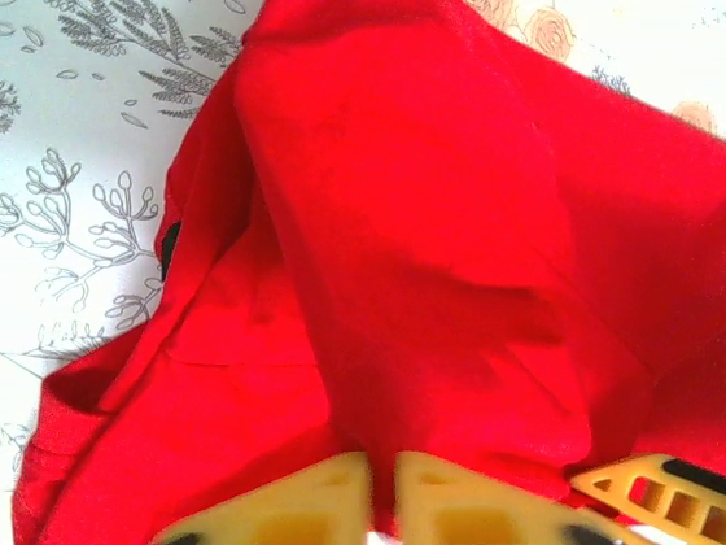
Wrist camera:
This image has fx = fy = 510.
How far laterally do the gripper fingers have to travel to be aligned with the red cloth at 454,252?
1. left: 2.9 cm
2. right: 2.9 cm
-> 2. right: 2.9 cm
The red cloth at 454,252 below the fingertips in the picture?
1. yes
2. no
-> 2. no
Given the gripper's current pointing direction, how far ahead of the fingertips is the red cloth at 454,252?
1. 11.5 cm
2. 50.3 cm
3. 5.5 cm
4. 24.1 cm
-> 1. 11.5 cm
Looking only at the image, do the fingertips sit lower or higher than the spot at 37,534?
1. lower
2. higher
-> 2. higher
